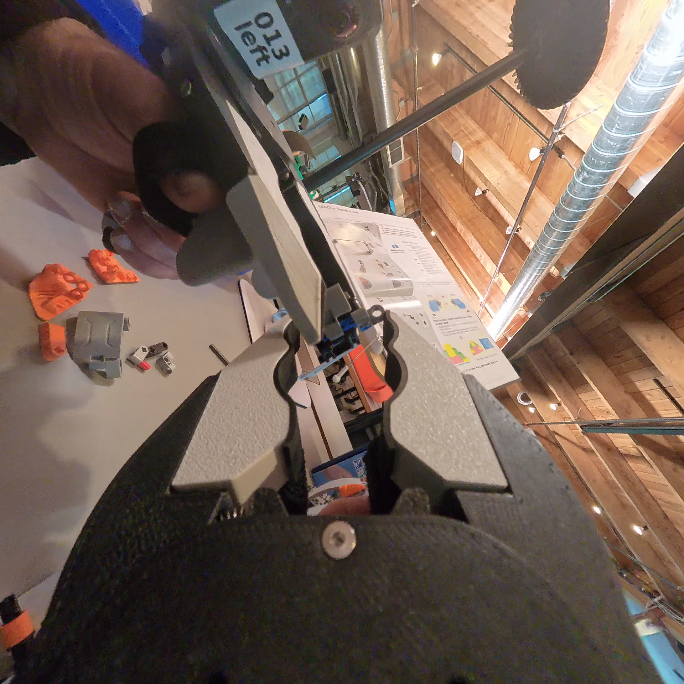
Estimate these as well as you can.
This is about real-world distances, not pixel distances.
| the point at (x=672, y=43) to the point at (x=628, y=439) dist | 479cm |
| straight-line distance the point at (x=529, y=130) to the point at (x=425, y=32) | 223cm |
| more remote of the point at (x=628, y=439) and the point at (x=529, y=130) | the point at (x=628, y=439) |
